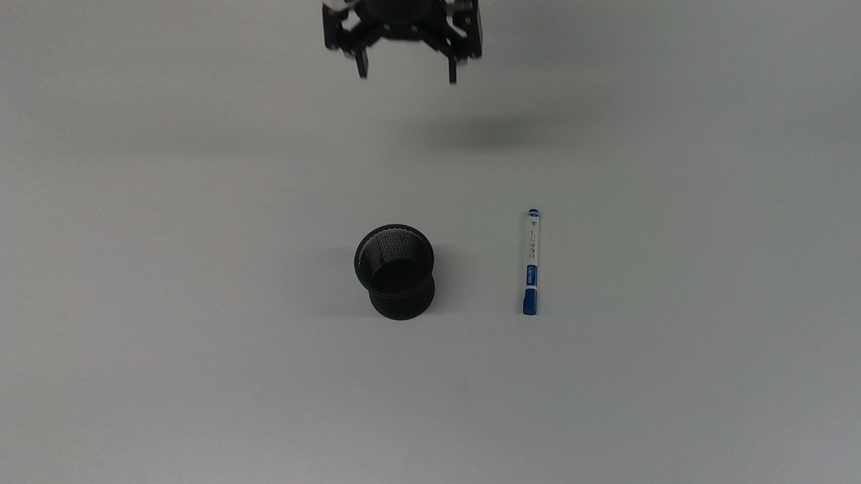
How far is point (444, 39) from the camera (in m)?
0.665
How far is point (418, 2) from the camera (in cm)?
59.0
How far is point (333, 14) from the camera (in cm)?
63.3
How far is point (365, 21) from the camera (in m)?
0.642
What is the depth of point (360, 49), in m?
0.675
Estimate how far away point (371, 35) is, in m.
0.649
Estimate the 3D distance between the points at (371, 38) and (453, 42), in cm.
8.1
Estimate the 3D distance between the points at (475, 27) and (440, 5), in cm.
4.3
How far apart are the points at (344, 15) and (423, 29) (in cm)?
7.6
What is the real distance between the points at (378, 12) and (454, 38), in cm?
10.8
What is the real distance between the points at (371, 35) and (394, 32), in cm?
2.2
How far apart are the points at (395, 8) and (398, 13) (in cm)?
0.7
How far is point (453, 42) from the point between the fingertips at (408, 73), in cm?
6.8
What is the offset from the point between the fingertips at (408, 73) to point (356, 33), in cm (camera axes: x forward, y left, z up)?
-4.2, 4.6, 3.1
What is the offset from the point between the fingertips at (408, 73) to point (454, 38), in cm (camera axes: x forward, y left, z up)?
-4.0, -5.1, 2.6
